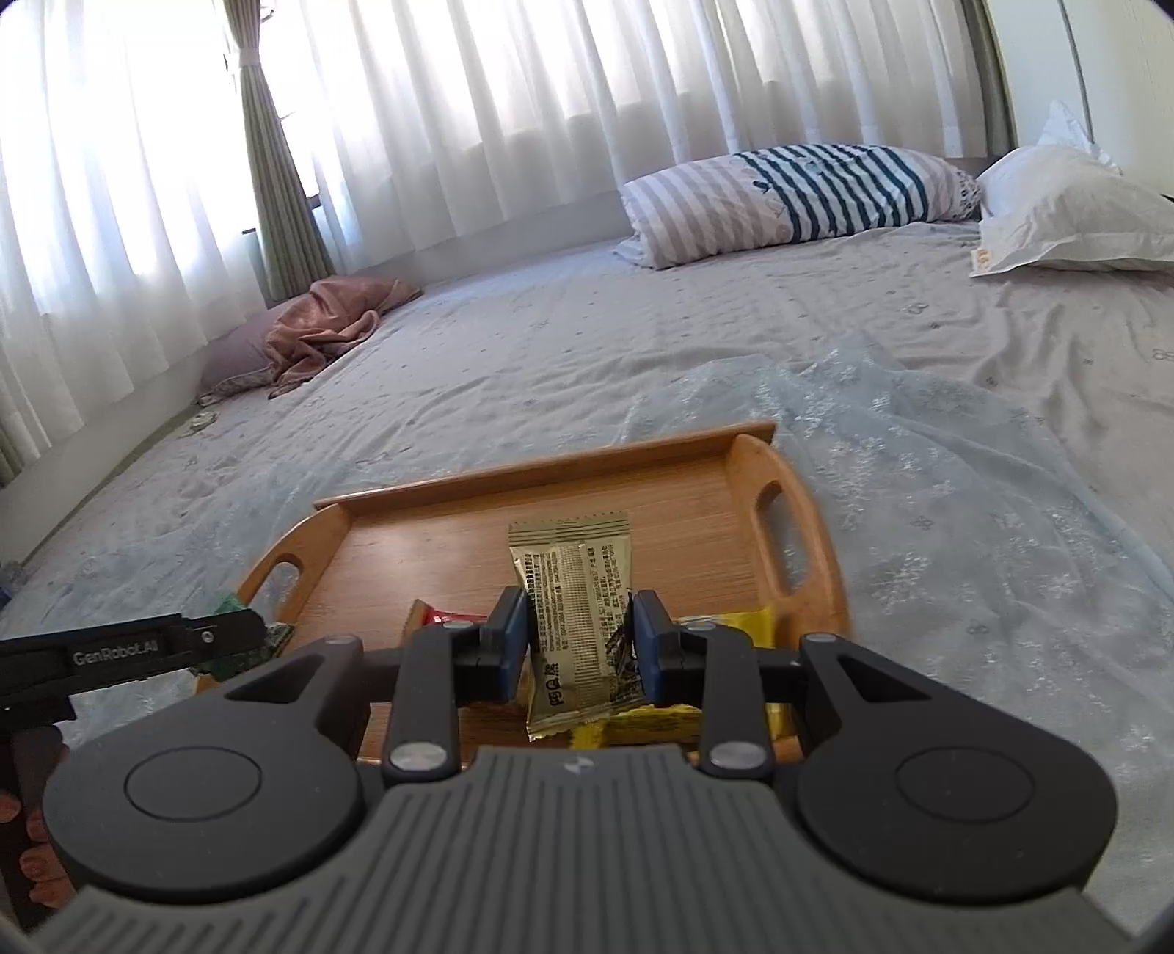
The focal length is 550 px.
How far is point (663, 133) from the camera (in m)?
1.37
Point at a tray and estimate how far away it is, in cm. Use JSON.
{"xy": [453, 544], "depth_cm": 36.8}
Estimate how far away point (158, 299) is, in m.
1.02
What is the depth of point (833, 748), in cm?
5.5
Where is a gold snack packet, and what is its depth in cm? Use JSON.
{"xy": [577, 609], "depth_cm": 13.4}
